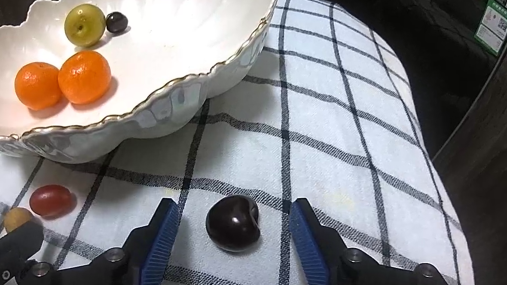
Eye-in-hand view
How far away from the viewer does the dark cherry at [233, 224] sit (m)? A rough figure will do.
Looks like 0.12 meters.
Could a parallel gripper set to 0.04 meters close around the dark cherry at [233, 224]? Return a boolean.
true
